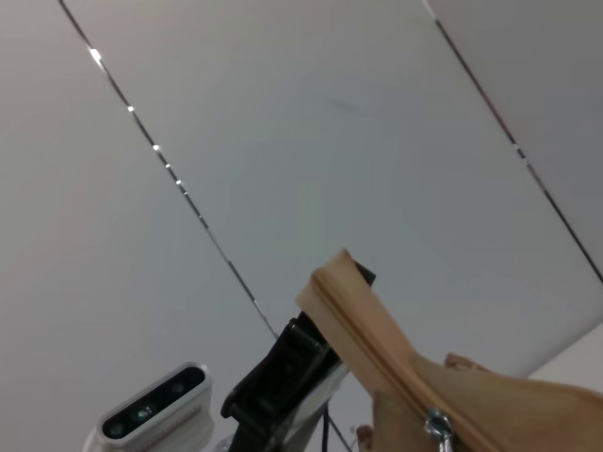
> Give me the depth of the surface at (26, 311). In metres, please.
0.675
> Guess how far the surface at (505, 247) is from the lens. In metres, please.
0.742
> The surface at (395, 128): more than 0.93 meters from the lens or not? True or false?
false
